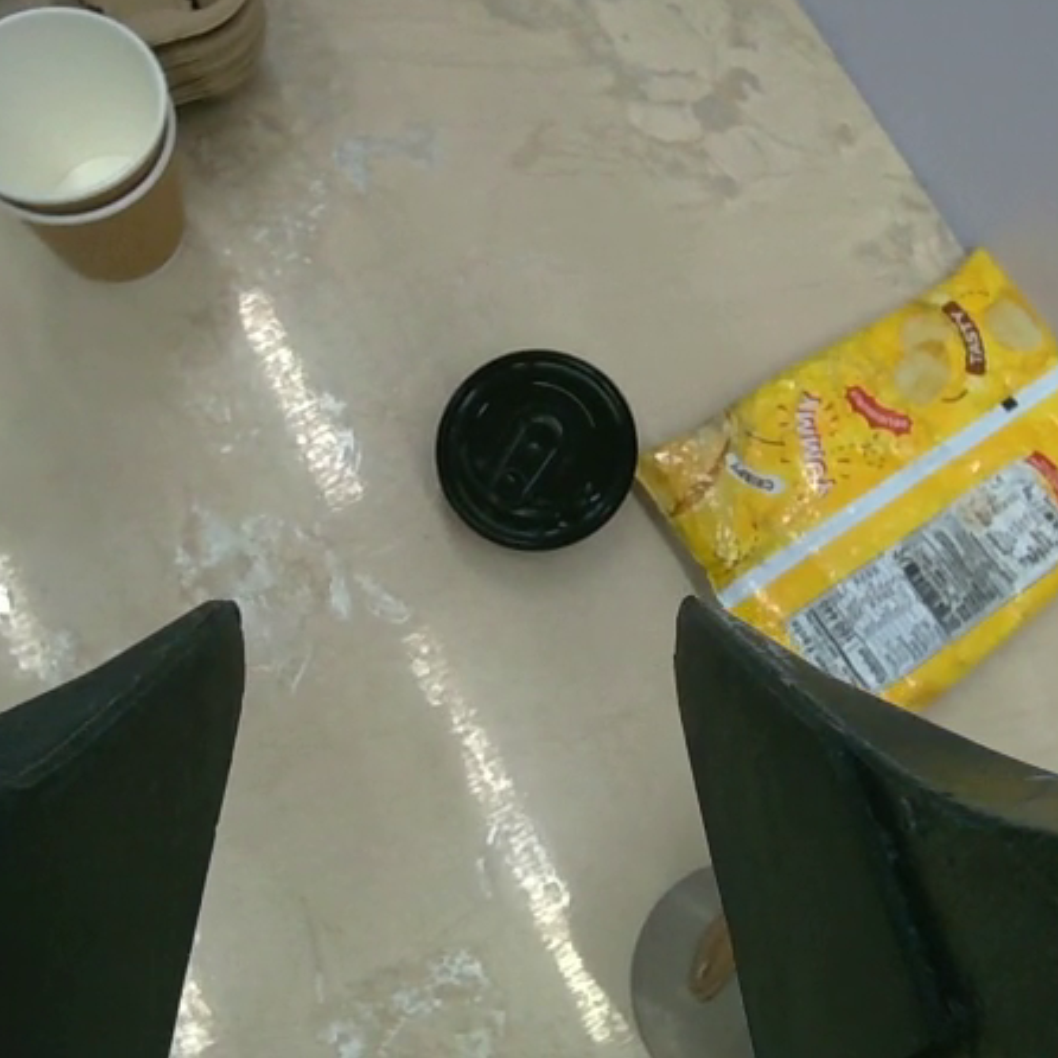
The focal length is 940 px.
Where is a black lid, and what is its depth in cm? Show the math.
Position in the image: (534, 432)
Edge pixels: (437, 450), (636, 450)
Size in pixels = 636 - 437 = 199 px
Actual size ~ 8.9 cm
Depth = focal length * actual size / size in pixels = 940 * 8.9 / 199 = 42.0 cm
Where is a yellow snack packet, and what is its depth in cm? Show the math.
Position in the image: (900, 499)
Edge pixels: (819, 355), (1008, 631)
Size in pixels = sqrt((1008 - 819)**2 + (631 - 355)**2) = 335 px
Actual size ~ 15.7 cm
Depth = focal length * actual size / size in pixels = 940 * 15.7 / 335 = 44.1 cm
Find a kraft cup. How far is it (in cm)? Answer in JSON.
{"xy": [55, 96], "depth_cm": 41.6}
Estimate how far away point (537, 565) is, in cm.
45.4
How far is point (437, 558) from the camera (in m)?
0.451
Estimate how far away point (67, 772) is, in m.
0.083
